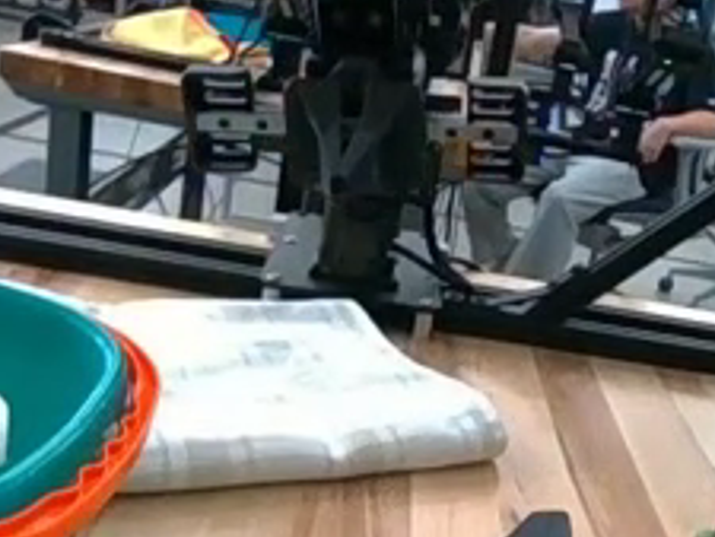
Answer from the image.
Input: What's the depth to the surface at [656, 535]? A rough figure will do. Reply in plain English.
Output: 500 mm or so.
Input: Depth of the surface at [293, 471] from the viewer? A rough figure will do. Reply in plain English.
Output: I'd estimate 503 mm.
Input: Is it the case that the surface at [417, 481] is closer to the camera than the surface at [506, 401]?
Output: yep
